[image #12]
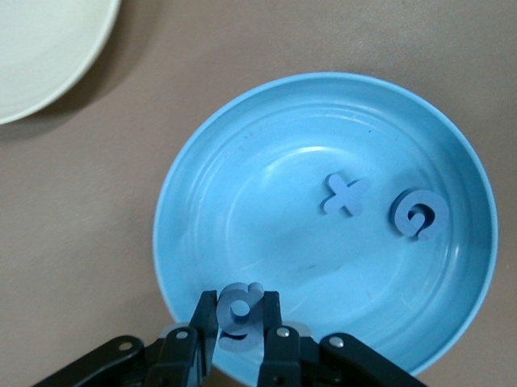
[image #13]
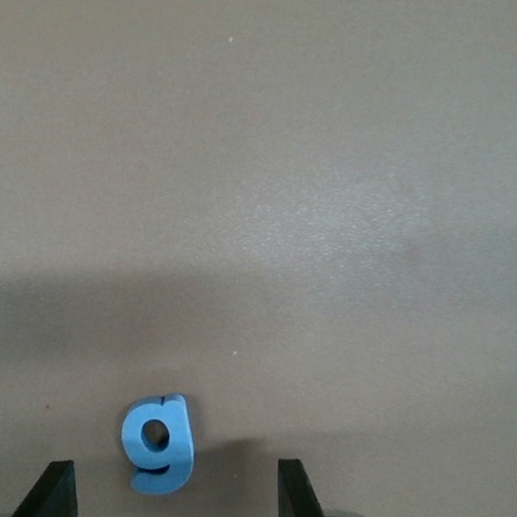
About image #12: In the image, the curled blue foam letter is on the right.
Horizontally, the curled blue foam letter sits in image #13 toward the left.
